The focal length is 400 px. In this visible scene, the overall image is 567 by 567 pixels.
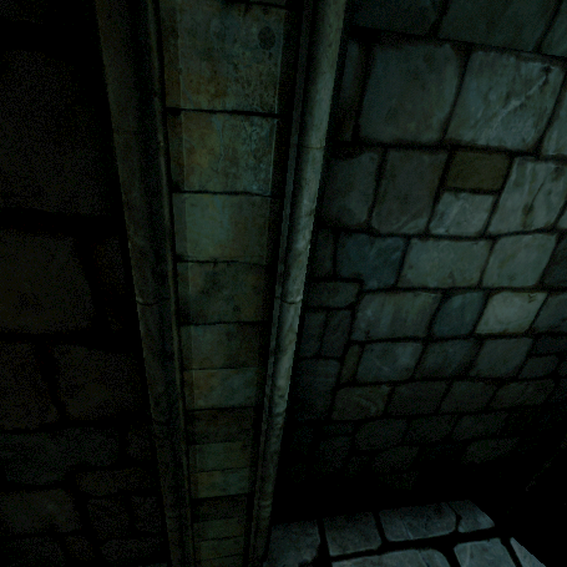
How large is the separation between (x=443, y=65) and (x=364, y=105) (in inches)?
11.8

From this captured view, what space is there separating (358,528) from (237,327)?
249 cm

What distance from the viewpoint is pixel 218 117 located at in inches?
38.5

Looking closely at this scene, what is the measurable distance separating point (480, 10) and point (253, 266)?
111cm

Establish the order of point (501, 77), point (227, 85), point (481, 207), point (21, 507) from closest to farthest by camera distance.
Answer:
point (227, 85)
point (501, 77)
point (481, 207)
point (21, 507)

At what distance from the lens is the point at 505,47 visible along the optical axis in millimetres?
1320

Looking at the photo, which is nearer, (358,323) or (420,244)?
(420,244)

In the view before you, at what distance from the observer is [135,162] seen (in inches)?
39.2

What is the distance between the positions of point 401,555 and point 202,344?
2594 millimetres

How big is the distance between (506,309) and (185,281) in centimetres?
168

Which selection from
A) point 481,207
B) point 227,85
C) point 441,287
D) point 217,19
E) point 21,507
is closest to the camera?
point 217,19

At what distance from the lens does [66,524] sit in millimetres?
2329

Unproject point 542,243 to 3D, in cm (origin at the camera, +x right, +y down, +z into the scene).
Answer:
(123, -19, 181)

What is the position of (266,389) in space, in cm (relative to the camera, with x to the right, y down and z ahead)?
(-7, 41, 158)

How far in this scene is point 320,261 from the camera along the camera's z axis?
1.71 m

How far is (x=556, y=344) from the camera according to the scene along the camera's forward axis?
225 centimetres

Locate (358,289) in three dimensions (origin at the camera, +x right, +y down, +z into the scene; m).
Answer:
(0.35, 0.03, 1.82)

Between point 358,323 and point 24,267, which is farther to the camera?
point 358,323

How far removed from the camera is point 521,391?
2.49 m

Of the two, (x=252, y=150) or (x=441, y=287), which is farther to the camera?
(x=441, y=287)

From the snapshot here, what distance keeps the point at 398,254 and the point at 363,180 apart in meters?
0.41

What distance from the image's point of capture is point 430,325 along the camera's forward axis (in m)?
2.04

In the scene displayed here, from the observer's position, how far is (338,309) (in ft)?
6.21
